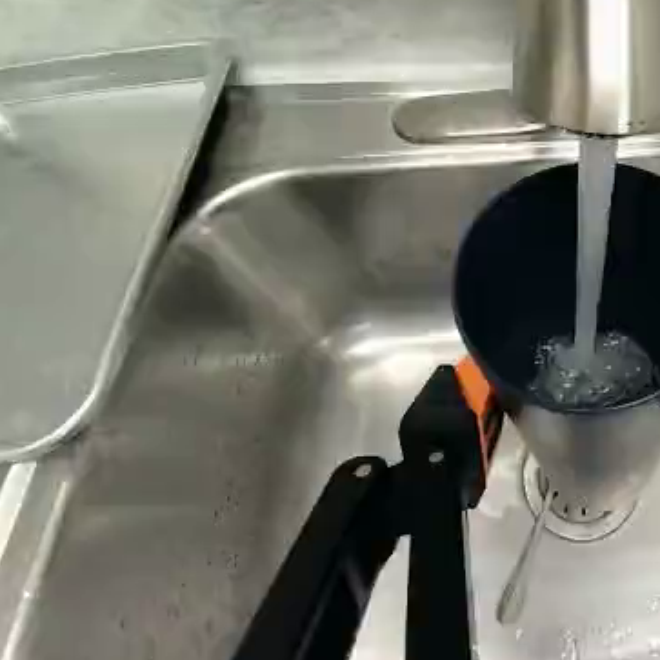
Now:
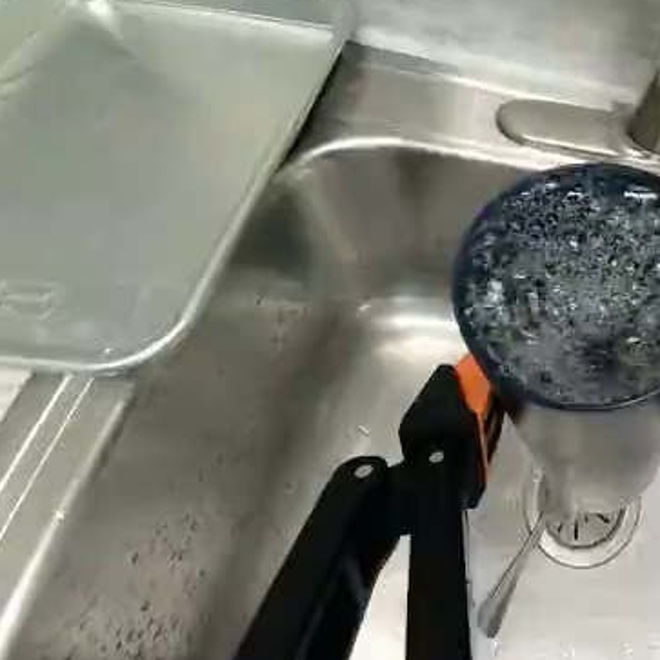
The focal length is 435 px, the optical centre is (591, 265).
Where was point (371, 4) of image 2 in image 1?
[247, 43]
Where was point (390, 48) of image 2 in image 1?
[275, 82]
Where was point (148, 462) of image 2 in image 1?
[111, 533]
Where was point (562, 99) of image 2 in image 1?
[458, 89]
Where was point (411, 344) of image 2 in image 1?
[386, 366]
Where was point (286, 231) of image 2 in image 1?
[207, 287]
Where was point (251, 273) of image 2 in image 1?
[179, 334]
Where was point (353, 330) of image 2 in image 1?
[317, 366]
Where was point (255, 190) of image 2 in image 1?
[147, 254]
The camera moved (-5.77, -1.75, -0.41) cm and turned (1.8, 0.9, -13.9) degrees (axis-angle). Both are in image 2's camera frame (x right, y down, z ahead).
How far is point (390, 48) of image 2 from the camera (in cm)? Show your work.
In image 1: (275, 82)
Lens distortion: small
Without the rotation = (275, 82) rotated by (-1.8, -0.9, 13.9) degrees = (321, 25)
Parallax in x = 321 - 390 = -69 px
Pixels from centre = 321 - 591 = -270 px
Depth = (focal length × move right - pixels from centre × move ahead) / parallax = (435 × (-5.77) - (-270) × (-0.41)) / (-69) = (-2509.95 - 110.7) / (-69) = -2620.65 / (-69) = 38.0 cm
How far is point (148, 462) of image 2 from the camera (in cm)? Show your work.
In image 1: (111, 533)
Lens distortion: too large to triangulate
Estimated depth ≈ 21.2 cm
